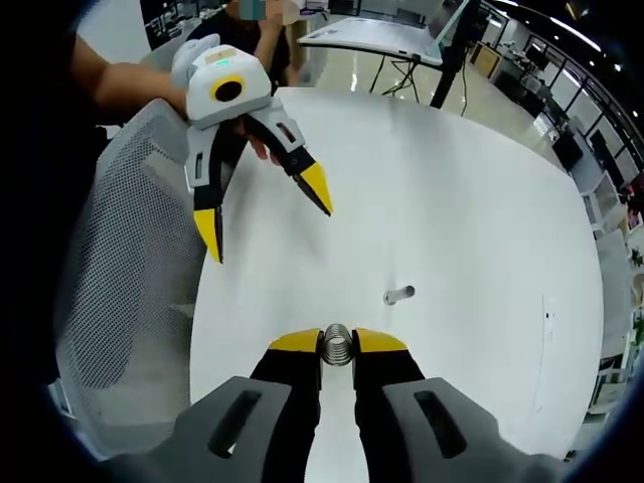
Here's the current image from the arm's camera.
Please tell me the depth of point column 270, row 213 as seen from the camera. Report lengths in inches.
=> Around 10.7 inches.
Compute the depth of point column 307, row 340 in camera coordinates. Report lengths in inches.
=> Point column 307, row 340 sits about 3.8 inches away.
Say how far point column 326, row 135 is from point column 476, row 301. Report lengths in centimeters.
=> The distance is about 35.0 centimeters.
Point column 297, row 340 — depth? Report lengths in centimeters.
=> Approximately 9.6 centimeters.
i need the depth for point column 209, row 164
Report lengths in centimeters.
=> 15.9 centimeters, roughly.
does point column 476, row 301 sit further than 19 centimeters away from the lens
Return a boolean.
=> True
